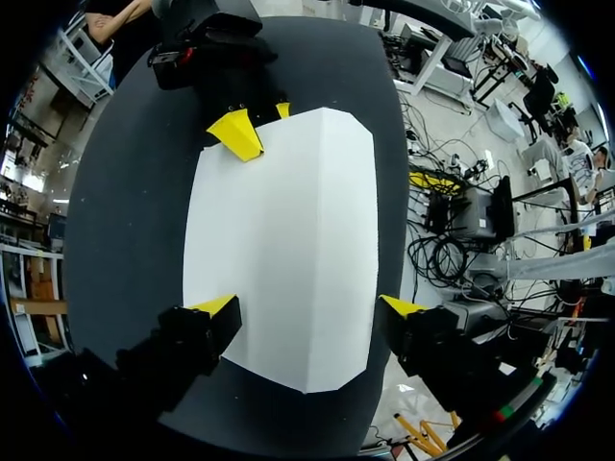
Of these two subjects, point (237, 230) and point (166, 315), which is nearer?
point (166, 315)

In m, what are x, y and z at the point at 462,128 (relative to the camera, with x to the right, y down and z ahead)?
(1.235, -0.785, 1.143)

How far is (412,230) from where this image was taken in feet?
2.934

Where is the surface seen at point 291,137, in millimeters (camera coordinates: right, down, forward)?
(-12, -60, 130)

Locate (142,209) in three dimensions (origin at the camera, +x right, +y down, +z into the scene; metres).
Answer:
(-0.231, -0.022, 0.212)

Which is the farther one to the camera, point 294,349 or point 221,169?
point 221,169

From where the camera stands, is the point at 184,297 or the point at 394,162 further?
the point at 394,162

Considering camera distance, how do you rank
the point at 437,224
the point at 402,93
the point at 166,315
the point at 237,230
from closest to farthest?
the point at 166,315 → the point at 237,230 → the point at 437,224 → the point at 402,93

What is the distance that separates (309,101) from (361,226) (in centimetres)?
21.1

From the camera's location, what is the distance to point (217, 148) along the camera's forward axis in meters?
0.170

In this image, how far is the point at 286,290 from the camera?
105 millimetres

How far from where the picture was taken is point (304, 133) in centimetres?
12.5

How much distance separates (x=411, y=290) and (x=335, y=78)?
3.019 ft

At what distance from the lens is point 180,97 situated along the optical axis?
0.243 meters

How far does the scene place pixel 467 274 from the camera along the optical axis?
0.811 meters

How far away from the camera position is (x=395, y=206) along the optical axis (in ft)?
0.726

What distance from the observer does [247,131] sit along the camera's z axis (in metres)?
0.122

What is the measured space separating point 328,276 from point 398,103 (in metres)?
0.288

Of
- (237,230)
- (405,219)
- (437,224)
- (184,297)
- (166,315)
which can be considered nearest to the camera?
(166,315)

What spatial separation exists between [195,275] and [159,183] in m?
0.158

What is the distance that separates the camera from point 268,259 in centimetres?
11.4

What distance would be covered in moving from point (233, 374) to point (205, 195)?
0.208 metres

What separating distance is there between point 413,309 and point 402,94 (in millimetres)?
1597
